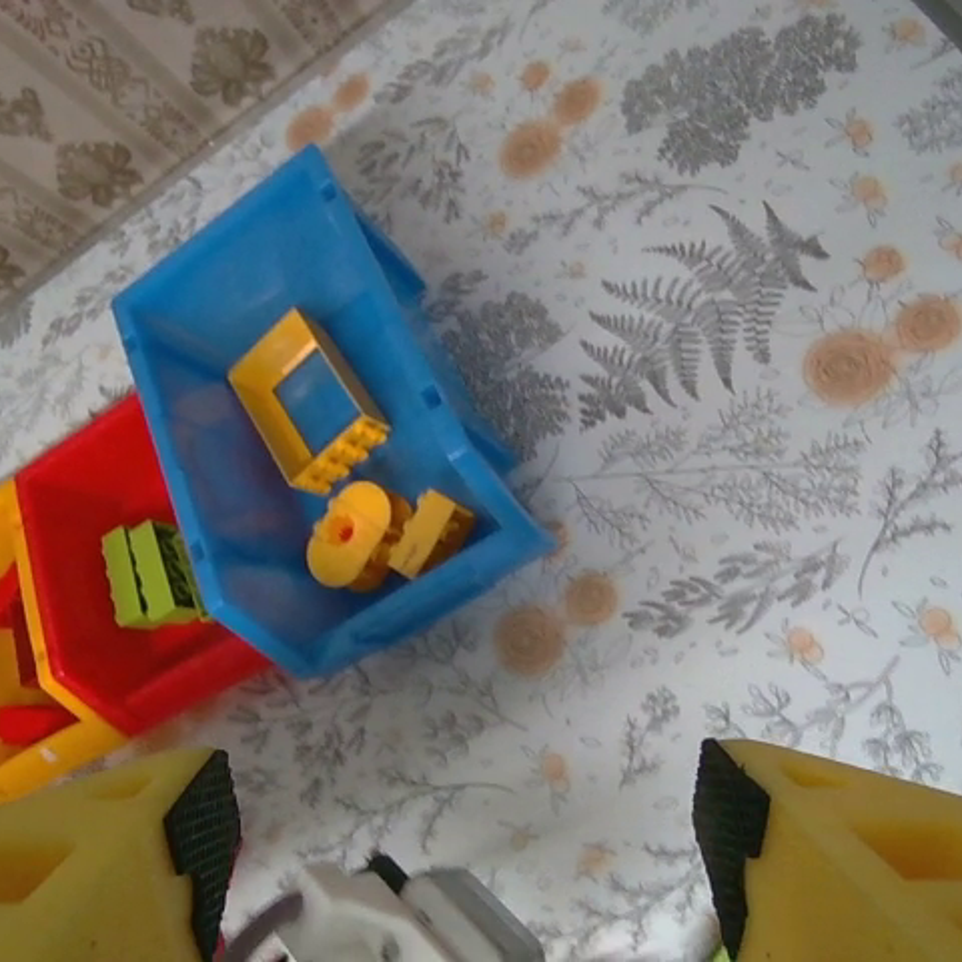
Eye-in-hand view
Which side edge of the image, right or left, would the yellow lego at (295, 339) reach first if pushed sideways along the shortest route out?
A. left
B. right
A.
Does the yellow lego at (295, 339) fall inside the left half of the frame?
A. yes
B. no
A.
